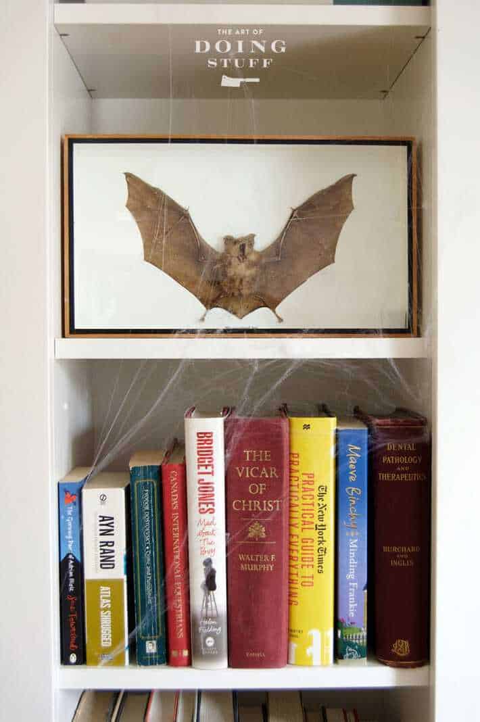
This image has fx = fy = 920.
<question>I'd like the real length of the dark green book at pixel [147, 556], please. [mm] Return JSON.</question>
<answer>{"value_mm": 208}</answer>
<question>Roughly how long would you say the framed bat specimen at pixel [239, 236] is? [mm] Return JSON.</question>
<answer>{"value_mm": 344}</answer>
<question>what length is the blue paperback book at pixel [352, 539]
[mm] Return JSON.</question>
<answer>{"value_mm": 232}</answer>
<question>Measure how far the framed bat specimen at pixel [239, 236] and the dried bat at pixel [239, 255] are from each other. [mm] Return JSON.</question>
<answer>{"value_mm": 18}</answer>
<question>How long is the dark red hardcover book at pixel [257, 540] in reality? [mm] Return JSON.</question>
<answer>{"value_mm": 238}</answer>
